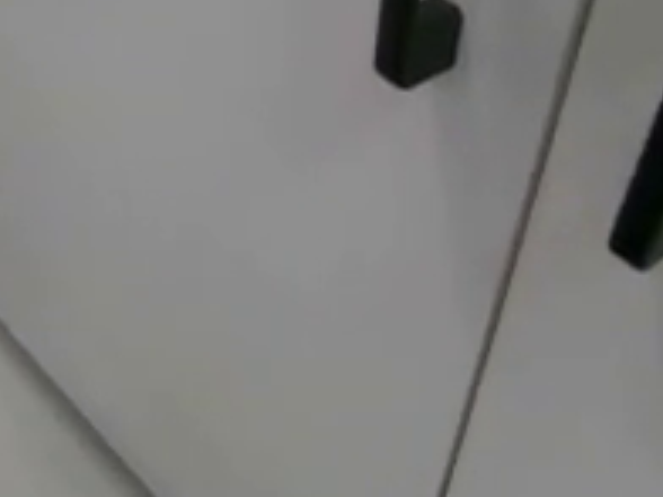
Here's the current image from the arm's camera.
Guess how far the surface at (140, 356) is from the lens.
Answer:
62.3 cm
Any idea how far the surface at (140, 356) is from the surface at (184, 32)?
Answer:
26.9 cm
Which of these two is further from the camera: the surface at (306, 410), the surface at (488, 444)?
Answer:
The surface at (306, 410)
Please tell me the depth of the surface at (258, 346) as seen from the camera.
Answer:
48.1 cm
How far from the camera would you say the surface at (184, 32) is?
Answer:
39.9 cm
